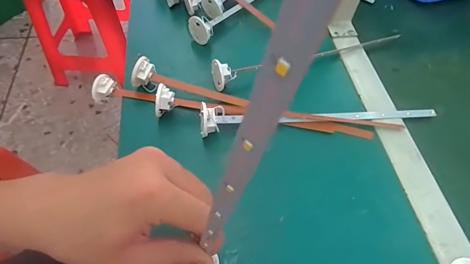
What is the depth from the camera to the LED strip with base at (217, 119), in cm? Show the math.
Edges: (200, 116), (435, 116)
Real size across the line of sight ≈ 27.6 cm
Apparent size = 435 - 200 = 235 px
Focal length ≈ 310 px
Distance from the camera = focal length * real size / apparent size = 310 * 27.6 / 235 = 36.4 cm
